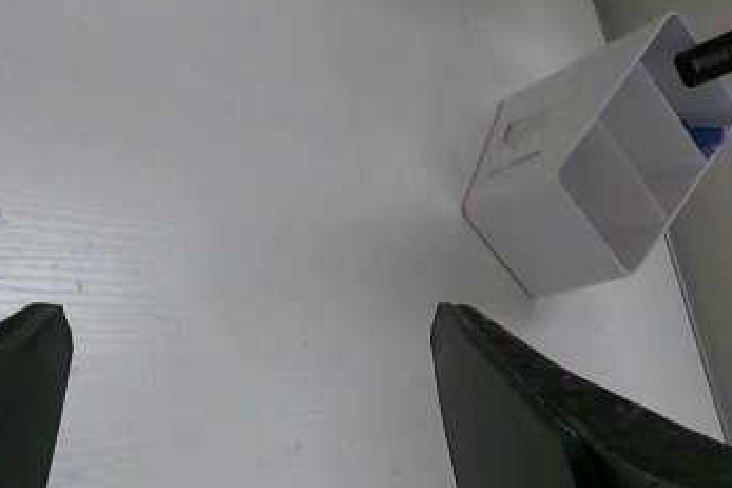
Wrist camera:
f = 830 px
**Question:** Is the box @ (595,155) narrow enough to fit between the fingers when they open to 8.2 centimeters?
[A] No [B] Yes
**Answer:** A

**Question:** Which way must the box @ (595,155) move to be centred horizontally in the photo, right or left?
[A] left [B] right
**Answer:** A

